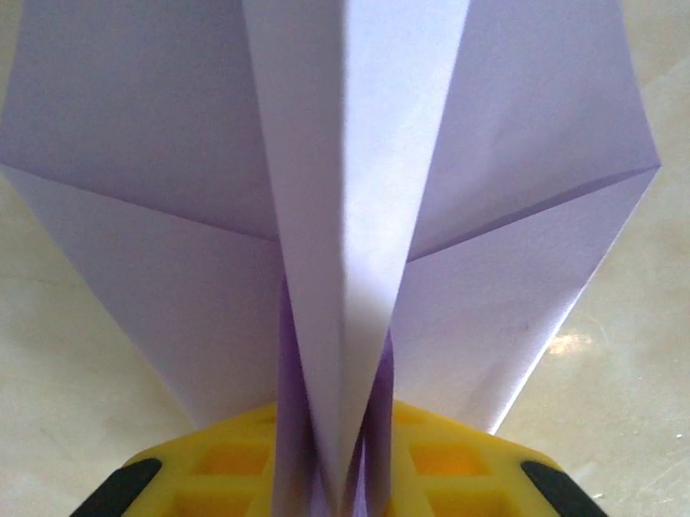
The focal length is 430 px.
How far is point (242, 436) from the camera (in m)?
0.071
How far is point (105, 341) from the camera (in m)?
0.088
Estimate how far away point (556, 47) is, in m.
0.072
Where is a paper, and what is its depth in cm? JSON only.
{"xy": [472, 231], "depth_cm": 8.1}
